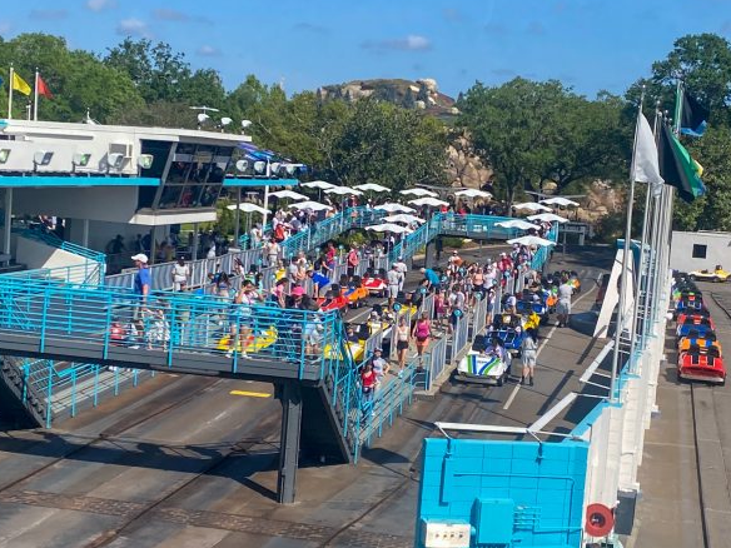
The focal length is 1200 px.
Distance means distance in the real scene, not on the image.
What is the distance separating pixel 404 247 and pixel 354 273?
725cm

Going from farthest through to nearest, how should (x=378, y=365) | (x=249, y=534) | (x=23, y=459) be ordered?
(x=378, y=365), (x=23, y=459), (x=249, y=534)

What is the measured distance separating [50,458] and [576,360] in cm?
1703

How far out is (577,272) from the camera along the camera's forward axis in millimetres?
62036

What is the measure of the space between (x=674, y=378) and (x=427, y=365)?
33.4ft

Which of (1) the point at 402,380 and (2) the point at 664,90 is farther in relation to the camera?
(2) the point at 664,90

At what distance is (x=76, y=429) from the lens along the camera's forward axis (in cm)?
2518

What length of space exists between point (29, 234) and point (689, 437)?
69.6 feet

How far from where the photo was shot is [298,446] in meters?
21.3

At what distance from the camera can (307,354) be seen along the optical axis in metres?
21.1

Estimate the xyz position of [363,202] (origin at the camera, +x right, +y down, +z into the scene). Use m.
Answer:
(-0.11, -4.14, 69.21)

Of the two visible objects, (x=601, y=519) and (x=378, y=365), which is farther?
(x=378, y=365)

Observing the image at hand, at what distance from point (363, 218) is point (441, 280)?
14327 millimetres

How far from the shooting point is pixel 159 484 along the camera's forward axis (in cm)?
2188

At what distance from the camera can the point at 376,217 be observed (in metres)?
57.4

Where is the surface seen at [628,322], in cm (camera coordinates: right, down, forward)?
(647, 118, 2934)

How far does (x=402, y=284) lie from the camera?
43.0 metres

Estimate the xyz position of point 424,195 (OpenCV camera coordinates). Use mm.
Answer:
(3332, -4382, 67249)

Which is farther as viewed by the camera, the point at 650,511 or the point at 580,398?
the point at 580,398

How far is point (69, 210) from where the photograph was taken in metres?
40.2

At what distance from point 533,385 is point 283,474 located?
38.5ft

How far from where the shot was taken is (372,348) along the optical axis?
1172 inches

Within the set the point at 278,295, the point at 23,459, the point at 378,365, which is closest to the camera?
the point at 23,459
